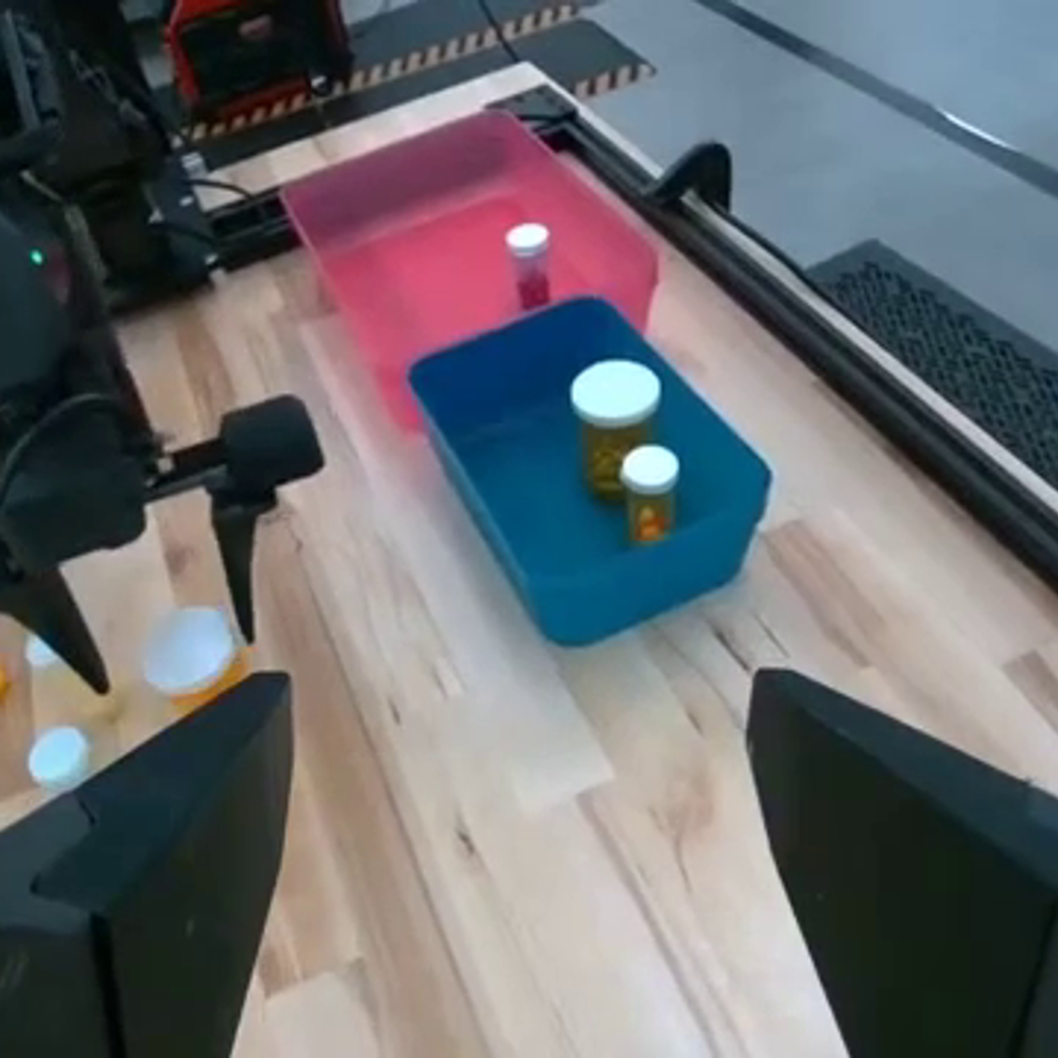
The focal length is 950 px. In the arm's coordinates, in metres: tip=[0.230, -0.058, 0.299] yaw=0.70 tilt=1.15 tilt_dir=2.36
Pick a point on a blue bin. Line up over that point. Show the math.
Blue bin: at (598, 583)
Spot straight below the gripper: below the picture
Error right in the picture ≈ 0.025 m
Error up in the picture ≈ 0.233 m
Picture right, in the arm's axes = (cos(yaw), sin(yaw)) = (cos(0.70), sin(0.70)) = (0.765, 0.644)
Picture up, in the arm's axes = (-sin(yaw), cos(yaw)) = (-0.644, 0.765)
Move = error right * picture right + error up * picture up = 0.025 * (0.765, 0.644) + 0.233 * (-0.644, 0.765) = (-0.131, 0.194) m
Target = tip + move = (0.230, -0.058) + (-0.131, 0.194) = (0.099, 0.136) m
Length of the move = sqrt((-0.131)^2 + 0.194^2) = 0.234 m
Lined up before the move (within 0.02 m)? 0.234 >= 0.02, so no
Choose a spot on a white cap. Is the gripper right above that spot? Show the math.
White cap: at (618, 386)
Spot straight below the gripper: below the picture
Error right in the picture ≈ 0.051 m
Error up in the picture ≈ 0.344 m
Picture right, in the arm's axes = (cos(yaw), sin(yaw)) = (cos(0.70), sin(0.70)) = (0.765, 0.644)
Picture up, in the arm's axes = (-sin(yaw), cos(yaw)) = (-0.644, 0.765)
Move = error right * picture right + error up * picture up = 0.051 * (0.765, 0.644) + 0.344 * (-0.644, 0.765) = (-0.183, 0.296) m
Target = tip + move = (0.230, -0.058) + (-0.183, 0.296) = (0.047, 0.238) m
Length of the move = sqrt((-0.183)^2 + 0.296^2) = 0.348 m
Lined up (within 0.02 m)? 0.348 >= 0.02, so no
